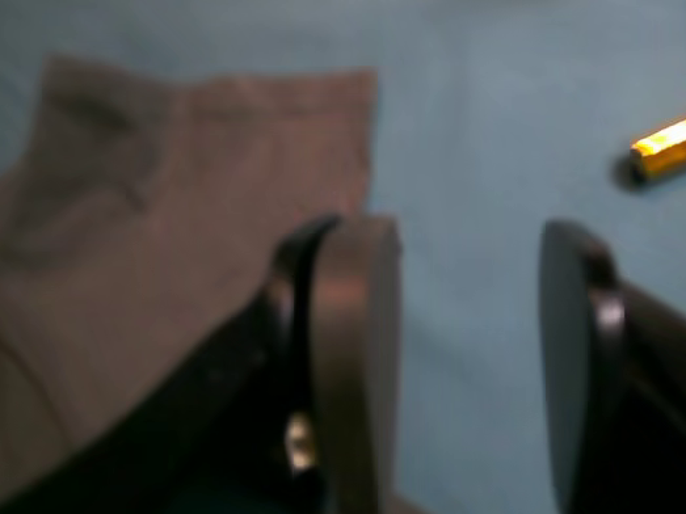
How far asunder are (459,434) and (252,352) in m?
0.171

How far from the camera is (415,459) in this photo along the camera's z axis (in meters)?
0.244

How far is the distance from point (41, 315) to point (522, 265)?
19.7 centimetres

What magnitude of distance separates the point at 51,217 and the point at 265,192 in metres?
0.097

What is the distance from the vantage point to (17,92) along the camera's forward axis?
35.5 centimetres

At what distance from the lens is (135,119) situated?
327 millimetres

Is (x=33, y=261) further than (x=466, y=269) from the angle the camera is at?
Yes

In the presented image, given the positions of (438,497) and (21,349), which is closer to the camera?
(438,497)

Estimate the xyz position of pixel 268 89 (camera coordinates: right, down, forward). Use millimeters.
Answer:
(-28, -68, 305)

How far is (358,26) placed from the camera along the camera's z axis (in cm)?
29.4

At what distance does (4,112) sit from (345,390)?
0.318 metres

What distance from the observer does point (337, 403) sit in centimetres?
8.6

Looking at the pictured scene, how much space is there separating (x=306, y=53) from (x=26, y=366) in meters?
0.168

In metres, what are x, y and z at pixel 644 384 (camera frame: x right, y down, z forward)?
(0.034, 0.014, 0.076)

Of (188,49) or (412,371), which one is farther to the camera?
(188,49)

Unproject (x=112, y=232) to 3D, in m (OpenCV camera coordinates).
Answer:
(-0.092, -0.009, 0.315)

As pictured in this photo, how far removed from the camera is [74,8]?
13.94 inches

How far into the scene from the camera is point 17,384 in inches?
12.17

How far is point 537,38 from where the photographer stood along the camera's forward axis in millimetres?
262

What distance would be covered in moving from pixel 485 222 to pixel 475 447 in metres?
0.080

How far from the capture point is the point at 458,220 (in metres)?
0.261
